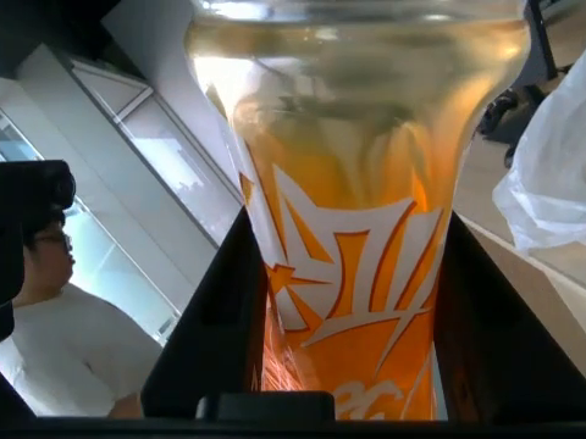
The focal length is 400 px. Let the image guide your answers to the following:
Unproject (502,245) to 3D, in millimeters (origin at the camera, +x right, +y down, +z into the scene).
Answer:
(308, 39, 566)

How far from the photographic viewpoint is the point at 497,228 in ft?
2.046

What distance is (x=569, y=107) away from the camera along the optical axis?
480 mm

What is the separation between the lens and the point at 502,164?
877mm

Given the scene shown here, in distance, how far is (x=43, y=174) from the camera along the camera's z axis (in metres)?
0.219

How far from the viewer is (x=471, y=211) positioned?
756mm

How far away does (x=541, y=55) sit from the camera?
65.0 centimetres

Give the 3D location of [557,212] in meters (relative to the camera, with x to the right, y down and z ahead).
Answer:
(0.288, -0.007, 0.416)

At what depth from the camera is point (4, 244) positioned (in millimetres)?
196

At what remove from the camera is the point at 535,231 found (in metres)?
0.435

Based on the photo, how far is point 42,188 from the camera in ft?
0.714

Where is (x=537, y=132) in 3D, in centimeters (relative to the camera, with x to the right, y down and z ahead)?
(31.4, -11.2, 49.1)
